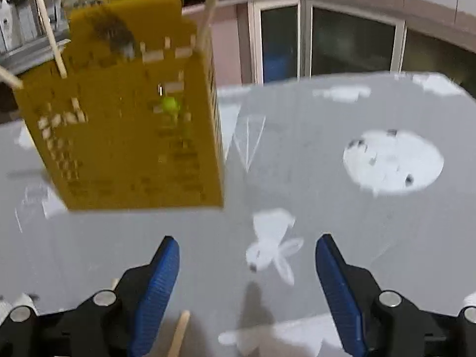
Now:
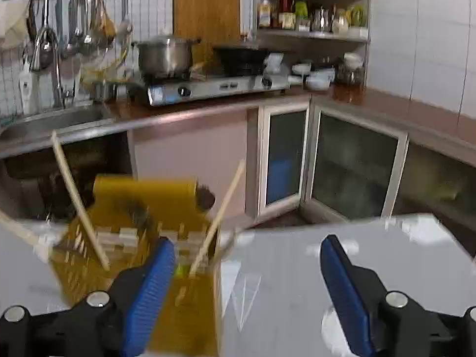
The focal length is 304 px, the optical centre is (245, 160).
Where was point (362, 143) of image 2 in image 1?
[358, 35]
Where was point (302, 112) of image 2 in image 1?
[293, 7]
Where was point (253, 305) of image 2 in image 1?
[259, 146]
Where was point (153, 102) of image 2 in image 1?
hidden
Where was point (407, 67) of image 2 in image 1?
out of view
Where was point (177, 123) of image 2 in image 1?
hidden
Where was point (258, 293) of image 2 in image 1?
[264, 134]
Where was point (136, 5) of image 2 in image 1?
out of view
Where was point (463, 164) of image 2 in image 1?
[465, 53]
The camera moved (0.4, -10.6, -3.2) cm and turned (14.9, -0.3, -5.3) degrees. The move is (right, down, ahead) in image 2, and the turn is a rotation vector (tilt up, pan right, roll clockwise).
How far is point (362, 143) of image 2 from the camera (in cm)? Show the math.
In image 1: (358, 35)
Lens distortion: too large to triangulate
Estimated depth ≈ 131.7 cm
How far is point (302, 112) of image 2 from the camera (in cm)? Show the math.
In image 1: (293, 7)
Lens distortion: too large to triangulate
Estimated depth ≈ 149.5 cm
